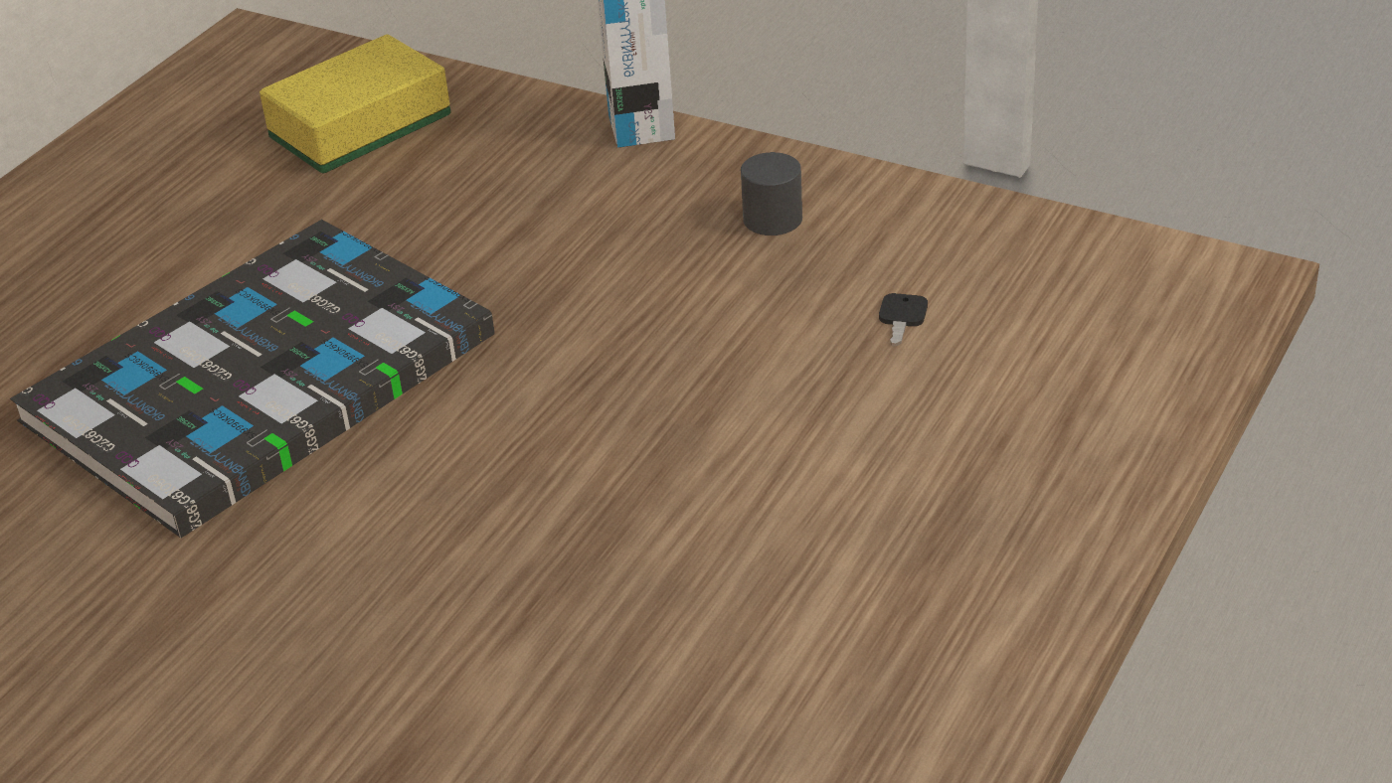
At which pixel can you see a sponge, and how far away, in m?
(355, 102), 1.456 m

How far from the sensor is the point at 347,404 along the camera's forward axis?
1.231m

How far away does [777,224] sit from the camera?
53.69 inches

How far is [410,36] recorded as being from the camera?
3.247 meters

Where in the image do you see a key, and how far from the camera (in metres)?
(902,313), 1.291 metres

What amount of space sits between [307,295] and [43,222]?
23.8 centimetres

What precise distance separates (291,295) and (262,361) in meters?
0.066

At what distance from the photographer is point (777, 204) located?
53.32 inches

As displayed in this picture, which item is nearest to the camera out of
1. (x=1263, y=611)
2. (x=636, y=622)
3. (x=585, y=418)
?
(x=636, y=622)

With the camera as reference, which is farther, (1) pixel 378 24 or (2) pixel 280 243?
(1) pixel 378 24

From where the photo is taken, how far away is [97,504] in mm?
1200

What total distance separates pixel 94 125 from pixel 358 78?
0.672 ft

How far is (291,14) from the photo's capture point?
10.908ft

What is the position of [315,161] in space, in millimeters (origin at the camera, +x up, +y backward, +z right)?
(158, -1458, -262)

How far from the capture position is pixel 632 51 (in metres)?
1.419

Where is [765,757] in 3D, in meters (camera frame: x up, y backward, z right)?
(-0.177, -1.024, 0.033)

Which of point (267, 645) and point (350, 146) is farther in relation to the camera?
point (350, 146)

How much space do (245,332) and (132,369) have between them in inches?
2.76

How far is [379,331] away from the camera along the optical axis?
1284mm
